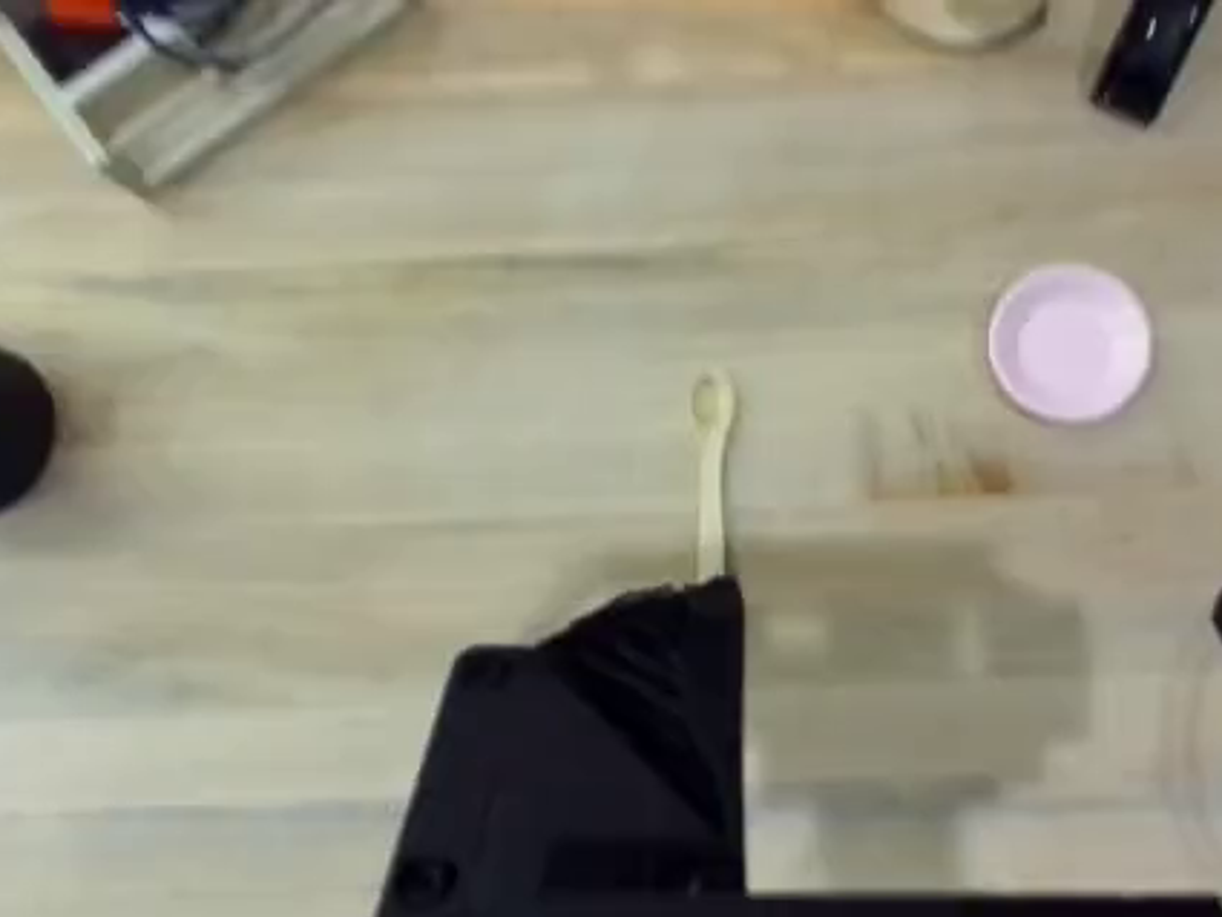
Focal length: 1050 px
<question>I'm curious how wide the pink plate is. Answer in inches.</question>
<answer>3.2</answer>
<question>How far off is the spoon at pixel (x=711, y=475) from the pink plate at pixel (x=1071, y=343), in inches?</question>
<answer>7.5</answer>
